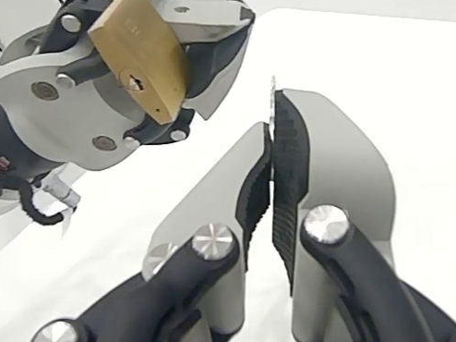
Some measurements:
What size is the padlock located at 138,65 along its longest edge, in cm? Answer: about 4.8 cm
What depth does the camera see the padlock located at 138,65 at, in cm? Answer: about 16.2 cm
